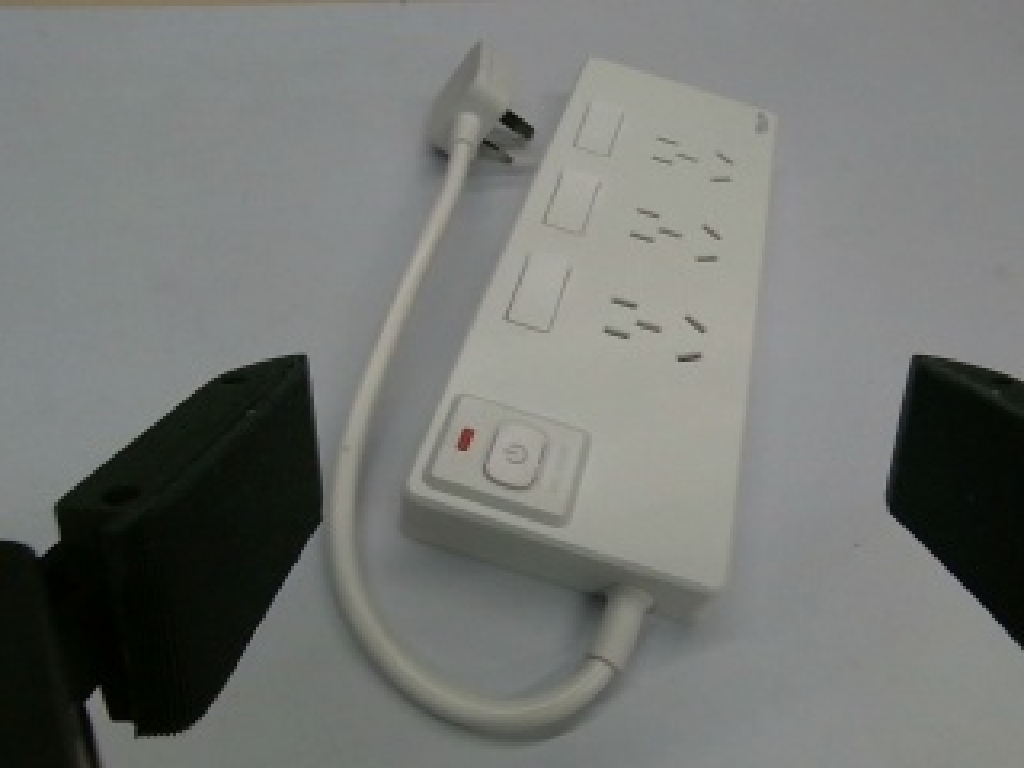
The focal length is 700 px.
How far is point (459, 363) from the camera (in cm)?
19.9
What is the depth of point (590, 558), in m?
0.176
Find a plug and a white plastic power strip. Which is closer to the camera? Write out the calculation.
Plug: at (472, 110), depth ~ 25.6 cm
White plastic power strip: at (577, 468), depth ~ 18.6 cm
Depths: 18.6 < 25.6
Answer: white plastic power strip
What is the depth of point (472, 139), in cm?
25.0
